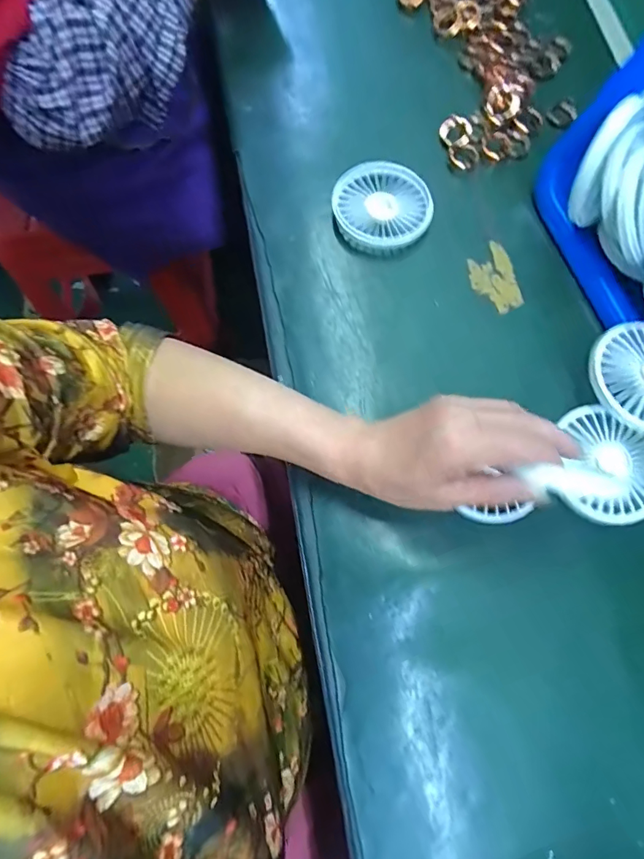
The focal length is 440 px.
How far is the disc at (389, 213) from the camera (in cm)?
41.0
